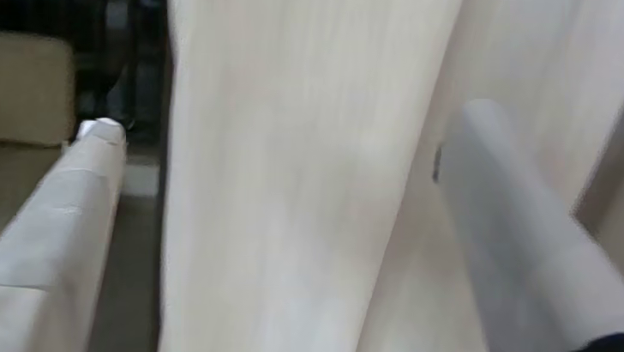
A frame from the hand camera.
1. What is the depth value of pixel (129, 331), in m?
~1.75m
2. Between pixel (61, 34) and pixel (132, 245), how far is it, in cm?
~85cm
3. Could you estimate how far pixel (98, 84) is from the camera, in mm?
~2084mm
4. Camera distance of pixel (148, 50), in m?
~2.04m
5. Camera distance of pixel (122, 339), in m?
~1.72m
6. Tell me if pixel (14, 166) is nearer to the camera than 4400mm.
yes
